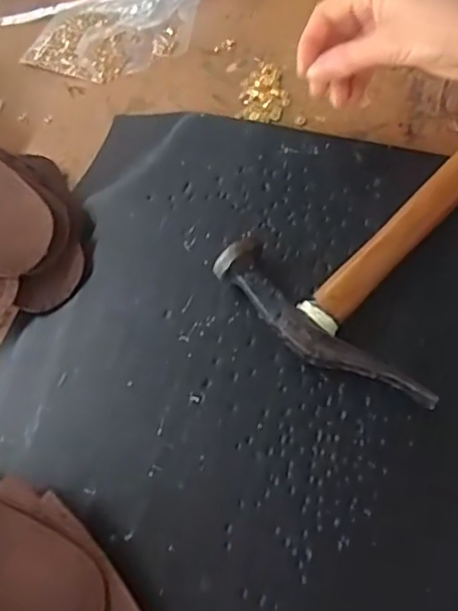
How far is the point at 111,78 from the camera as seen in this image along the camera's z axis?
1.719ft

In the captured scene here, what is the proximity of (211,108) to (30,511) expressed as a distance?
0.322m

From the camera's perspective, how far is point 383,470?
37.1 cm

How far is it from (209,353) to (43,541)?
136mm

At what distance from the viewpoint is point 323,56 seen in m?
0.390

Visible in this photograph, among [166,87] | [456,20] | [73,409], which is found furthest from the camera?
[166,87]

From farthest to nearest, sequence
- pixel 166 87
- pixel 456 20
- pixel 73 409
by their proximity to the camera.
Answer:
pixel 166 87
pixel 73 409
pixel 456 20

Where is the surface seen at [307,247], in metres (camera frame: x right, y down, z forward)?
(0.055, -0.041, 0.420)

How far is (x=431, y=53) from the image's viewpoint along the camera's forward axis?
1.179 feet

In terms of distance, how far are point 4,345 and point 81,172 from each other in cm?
15.1

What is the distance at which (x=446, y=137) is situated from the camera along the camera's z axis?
0.454m

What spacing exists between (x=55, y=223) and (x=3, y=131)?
0.158m

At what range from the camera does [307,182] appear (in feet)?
1.429

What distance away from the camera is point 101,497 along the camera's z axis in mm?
391

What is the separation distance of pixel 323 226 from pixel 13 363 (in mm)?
229

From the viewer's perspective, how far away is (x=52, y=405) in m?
0.413

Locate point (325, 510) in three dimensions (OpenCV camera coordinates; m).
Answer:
(0.055, 0.110, 0.370)

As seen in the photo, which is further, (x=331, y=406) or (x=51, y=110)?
(x=51, y=110)

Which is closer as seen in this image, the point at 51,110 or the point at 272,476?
the point at 272,476

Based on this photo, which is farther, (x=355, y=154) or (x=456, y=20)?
(x=355, y=154)

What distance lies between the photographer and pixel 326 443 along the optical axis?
38.0cm

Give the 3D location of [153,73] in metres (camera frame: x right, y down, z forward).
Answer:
(-0.068, -0.206, 0.515)

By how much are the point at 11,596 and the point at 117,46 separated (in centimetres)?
42.1
